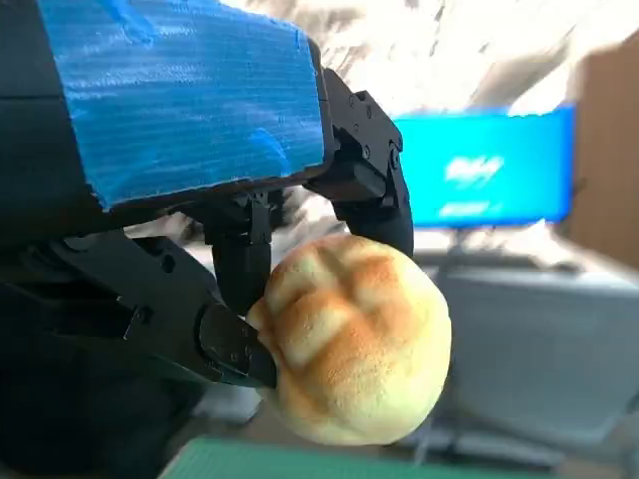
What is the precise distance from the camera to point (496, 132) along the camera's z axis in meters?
1.117

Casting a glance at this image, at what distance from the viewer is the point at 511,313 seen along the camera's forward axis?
2.806ft

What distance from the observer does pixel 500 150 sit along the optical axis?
3.686 ft

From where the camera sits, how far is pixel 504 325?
867mm

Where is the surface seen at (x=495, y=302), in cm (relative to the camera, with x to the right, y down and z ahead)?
(38.3, 13.6, 86.0)

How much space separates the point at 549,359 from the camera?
86.5cm

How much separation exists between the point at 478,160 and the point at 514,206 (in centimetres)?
17.1

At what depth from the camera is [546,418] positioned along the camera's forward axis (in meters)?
0.923

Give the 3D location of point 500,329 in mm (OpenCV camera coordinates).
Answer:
(400, 199, 873)

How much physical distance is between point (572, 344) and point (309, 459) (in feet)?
2.269

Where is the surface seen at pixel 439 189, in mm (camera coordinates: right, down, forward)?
(346, -145, 1142)

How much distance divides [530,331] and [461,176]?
1.554 ft

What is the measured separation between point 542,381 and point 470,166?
58.6 cm

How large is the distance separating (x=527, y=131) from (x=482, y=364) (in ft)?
2.181

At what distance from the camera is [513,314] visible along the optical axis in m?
0.854

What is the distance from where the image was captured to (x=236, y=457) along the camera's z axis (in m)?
0.425

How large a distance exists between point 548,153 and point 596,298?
50.3 centimetres

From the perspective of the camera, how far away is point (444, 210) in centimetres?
115.4
